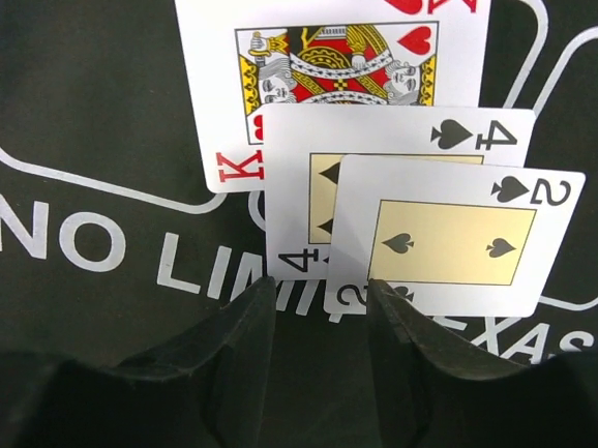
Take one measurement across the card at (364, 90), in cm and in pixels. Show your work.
True span ≈ 8.7 cm
Edges: (190, 90), (479, 90)
Span in the image = 479 - 190 = 289 px
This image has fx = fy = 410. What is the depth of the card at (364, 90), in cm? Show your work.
Depth = focal length · true span / span in the image = 410 · 8.7 / 289 = 12.3 cm
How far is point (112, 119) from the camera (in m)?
0.119
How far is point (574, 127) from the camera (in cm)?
13.4
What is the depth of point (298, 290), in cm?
15.2
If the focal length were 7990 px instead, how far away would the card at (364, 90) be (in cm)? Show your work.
Depth = focal length · true span / span in the image = 7990 · 8.7 / 289 = 240.5 cm
